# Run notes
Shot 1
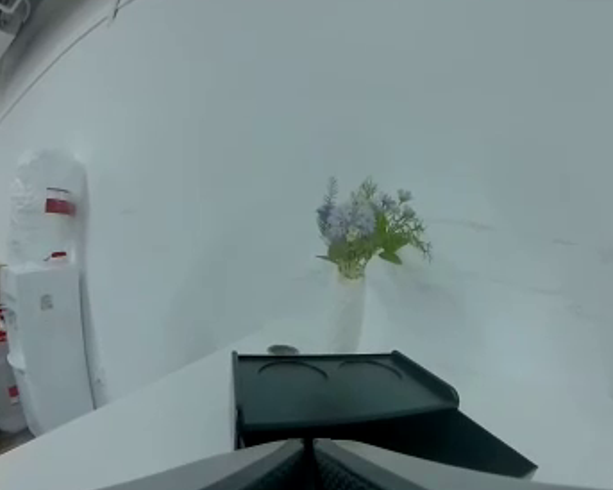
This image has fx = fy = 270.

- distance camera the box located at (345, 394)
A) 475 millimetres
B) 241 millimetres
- B) 241 millimetres
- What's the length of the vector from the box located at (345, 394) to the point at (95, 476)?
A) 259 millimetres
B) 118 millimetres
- A) 259 millimetres
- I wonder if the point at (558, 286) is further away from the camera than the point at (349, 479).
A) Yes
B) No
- A) Yes
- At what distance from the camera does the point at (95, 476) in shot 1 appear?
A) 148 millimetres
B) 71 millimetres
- A) 148 millimetres
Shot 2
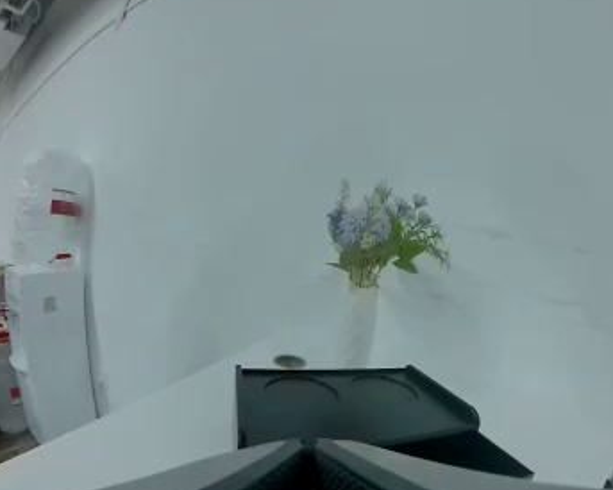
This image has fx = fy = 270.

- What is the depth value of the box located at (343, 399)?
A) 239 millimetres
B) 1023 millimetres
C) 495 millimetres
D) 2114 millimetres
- A) 239 millimetres
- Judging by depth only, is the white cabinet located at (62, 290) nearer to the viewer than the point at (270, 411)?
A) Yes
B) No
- B) No
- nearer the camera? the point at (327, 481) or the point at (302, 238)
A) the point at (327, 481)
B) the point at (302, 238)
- A) the point at (327, 481)
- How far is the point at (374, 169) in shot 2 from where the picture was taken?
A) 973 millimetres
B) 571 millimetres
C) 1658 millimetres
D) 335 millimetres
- B) 571 millimetres
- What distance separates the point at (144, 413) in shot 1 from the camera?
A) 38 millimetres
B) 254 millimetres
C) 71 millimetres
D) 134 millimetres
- B) 254 millimetres
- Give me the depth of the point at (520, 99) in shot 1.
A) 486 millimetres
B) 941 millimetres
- A) 486 millimetres
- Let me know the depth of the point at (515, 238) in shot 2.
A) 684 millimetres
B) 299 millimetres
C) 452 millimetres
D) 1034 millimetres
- C) 452 millimetres
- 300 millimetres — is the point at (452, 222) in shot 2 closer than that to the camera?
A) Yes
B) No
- B) No
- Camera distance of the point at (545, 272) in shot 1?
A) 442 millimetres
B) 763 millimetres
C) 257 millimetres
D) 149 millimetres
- A) 442 millimetres
